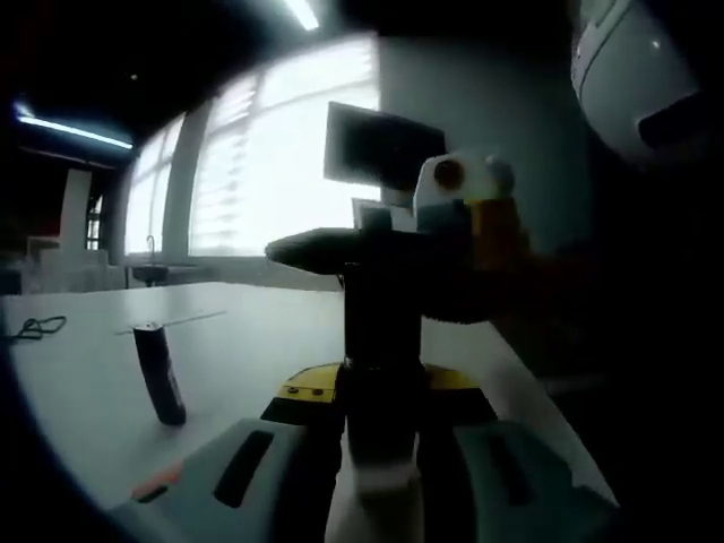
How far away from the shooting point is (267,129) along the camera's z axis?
151.7 cm

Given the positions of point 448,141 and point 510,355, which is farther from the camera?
point 448,141

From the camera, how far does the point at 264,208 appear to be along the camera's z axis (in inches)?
58.78

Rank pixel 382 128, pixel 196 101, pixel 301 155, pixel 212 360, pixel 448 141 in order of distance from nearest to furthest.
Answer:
1. pixel 212 360
2. pixel 382 128
3. pixel 448 141
4. pixel 301 155
5. pixel 196 101

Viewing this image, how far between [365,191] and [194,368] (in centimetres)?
121.2

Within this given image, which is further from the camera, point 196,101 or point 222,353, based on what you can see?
point 196,101

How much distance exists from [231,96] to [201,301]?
7.474 feet

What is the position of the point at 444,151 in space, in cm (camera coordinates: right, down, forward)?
(37.4, -55.0, 106.0)

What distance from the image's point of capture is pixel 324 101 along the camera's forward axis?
1388mm

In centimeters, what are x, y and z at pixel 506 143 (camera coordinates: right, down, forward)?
(75.2, -64.9, 103.6)

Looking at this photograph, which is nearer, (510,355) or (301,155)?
(510,355)

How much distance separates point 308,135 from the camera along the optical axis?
1.414 meters

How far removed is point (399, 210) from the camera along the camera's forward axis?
1.112m

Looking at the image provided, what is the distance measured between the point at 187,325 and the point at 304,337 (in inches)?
9.89

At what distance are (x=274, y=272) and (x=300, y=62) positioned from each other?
5.844 ft

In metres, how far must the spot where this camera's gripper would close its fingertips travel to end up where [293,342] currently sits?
0.268

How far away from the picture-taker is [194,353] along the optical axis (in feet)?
0.832

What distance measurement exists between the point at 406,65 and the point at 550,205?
1268 mm

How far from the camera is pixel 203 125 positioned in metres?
1.788

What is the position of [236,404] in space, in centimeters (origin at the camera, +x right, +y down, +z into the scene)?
(-12.1, 13.1, 16.7)

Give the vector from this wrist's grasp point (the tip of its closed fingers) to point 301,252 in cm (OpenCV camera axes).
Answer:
(-2.6, -5.4, -2.6)

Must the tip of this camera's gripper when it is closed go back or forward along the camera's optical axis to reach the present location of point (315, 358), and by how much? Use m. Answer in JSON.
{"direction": "forward", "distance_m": 0.173}

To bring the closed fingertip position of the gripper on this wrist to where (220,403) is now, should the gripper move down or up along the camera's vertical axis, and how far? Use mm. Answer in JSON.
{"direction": "down", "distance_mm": 81}

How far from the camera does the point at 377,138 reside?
36.70 inches

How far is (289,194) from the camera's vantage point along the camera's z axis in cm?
143.9

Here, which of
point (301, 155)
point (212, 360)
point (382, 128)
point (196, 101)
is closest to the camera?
point (212, 360)

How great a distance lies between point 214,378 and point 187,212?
2288 mm
